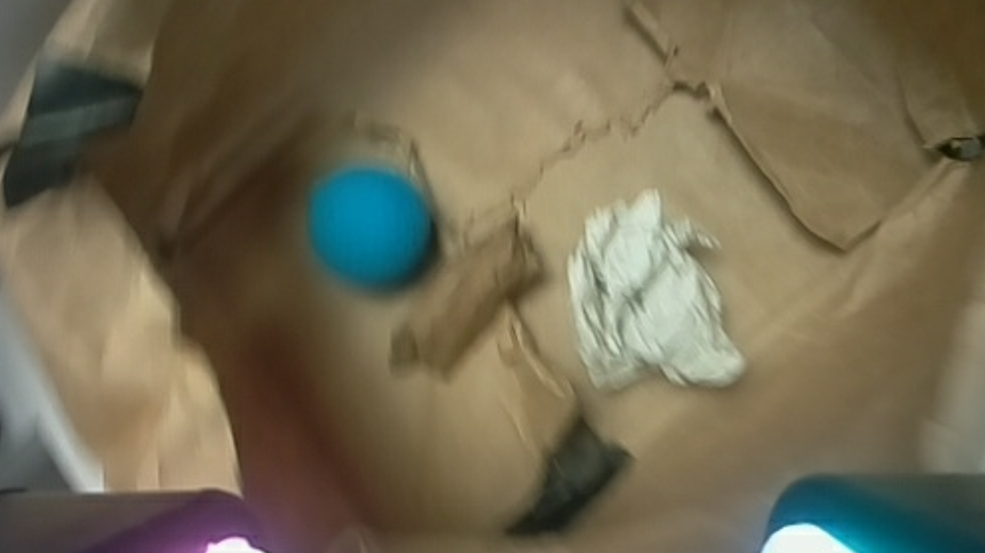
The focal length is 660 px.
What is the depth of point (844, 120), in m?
0.234
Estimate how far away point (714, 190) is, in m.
0.243
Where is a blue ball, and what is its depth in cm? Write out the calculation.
Pixel: (366, 214)
Edge pixels: (308, 227), (432, 227)
Apparent size = 432 - 308 = 124 px
Actual size ≈ 4.2 cm
Distance = focal length * actual size / apparent size = 660 * 4.2 / 124 = 22.4 cm
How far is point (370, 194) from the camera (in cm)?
21.9
